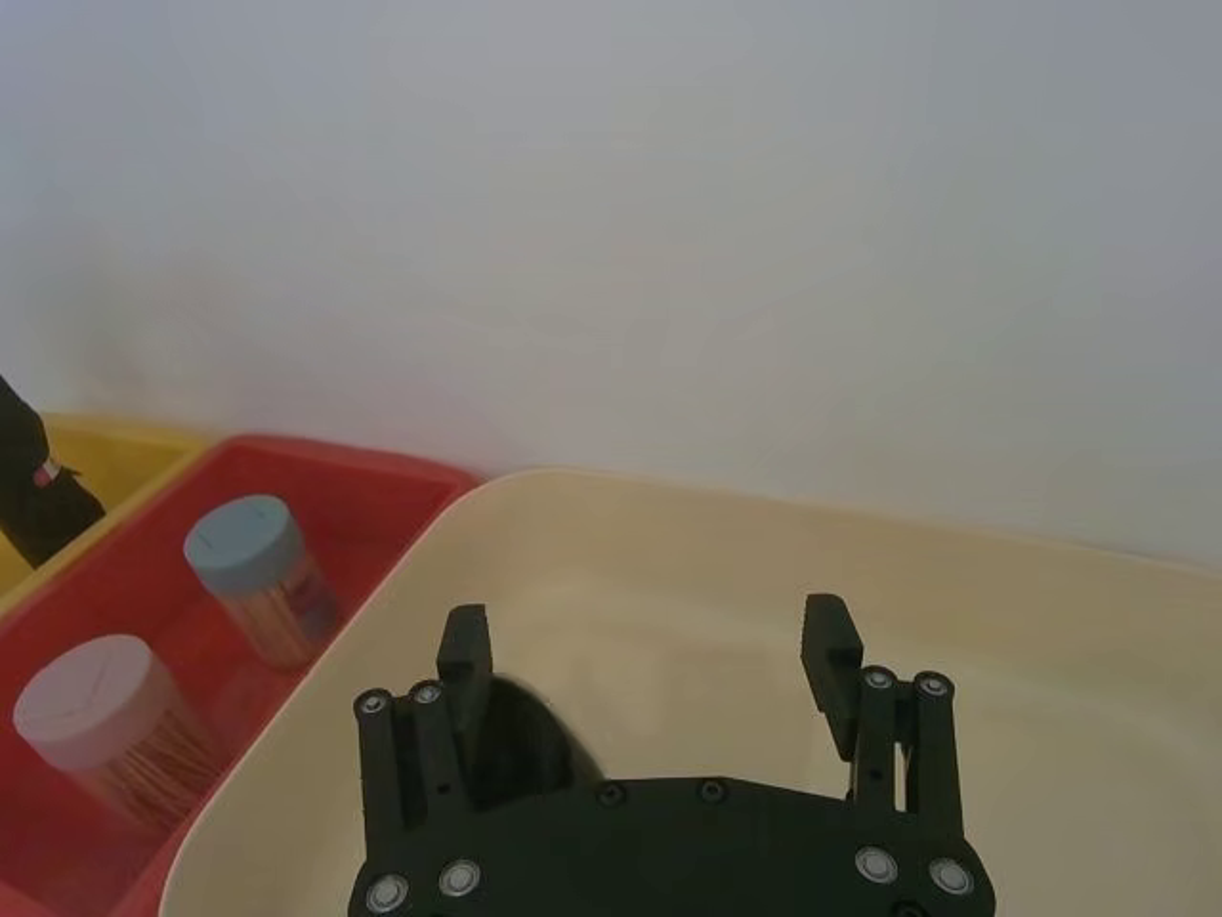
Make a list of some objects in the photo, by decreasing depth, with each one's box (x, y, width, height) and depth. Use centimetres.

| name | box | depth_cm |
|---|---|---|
| yellow plastic bin | [0, 415, 212, 202] | 48.1 |
| red plastic bin | [0, 436, 475, 481] | 43.9 |
| black object | [0, 378, 105, 189] | 43.2 |
| beige plastic bin | [162, 472, 1060, 445] | 39.0 |
| black object | [348, 594, 647, 323] | 9.2 |

